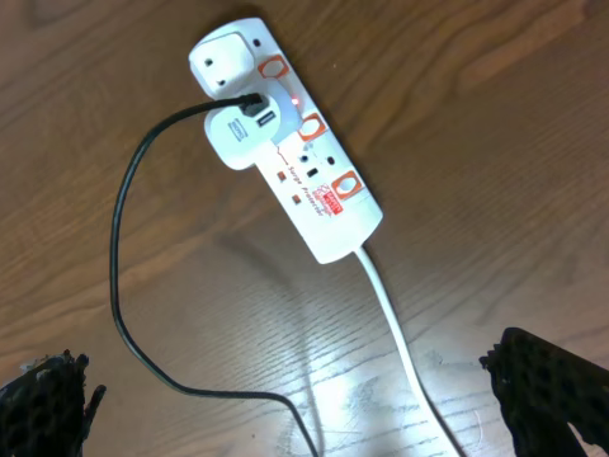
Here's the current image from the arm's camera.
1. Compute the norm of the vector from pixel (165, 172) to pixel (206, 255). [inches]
3.3
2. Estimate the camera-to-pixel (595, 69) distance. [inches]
13.0
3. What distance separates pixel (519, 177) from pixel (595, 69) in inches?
3.8
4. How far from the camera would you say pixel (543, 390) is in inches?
3.0
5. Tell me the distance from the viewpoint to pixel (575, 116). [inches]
13.2
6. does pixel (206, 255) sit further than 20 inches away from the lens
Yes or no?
No
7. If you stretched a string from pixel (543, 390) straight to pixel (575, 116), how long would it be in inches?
13.0
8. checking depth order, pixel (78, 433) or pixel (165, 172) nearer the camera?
pixel (78, 433)
